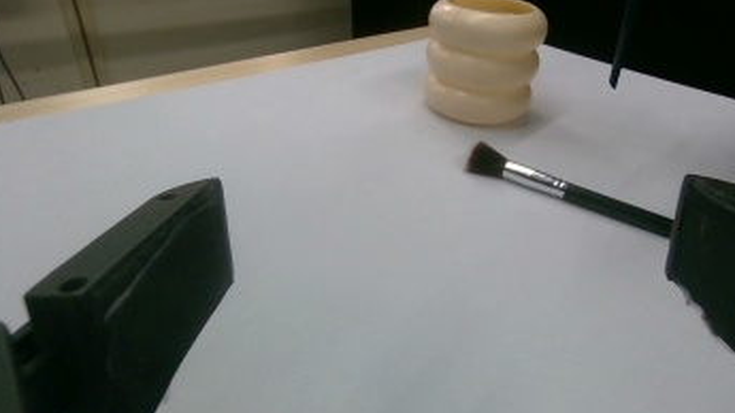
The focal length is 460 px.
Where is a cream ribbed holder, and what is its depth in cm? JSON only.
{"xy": [488, 28], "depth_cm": 36.5}
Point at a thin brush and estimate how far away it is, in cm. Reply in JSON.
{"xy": [488, 164], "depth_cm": 33.9}
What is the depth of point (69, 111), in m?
0.380
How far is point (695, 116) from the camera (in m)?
0.475
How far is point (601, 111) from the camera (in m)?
0.465
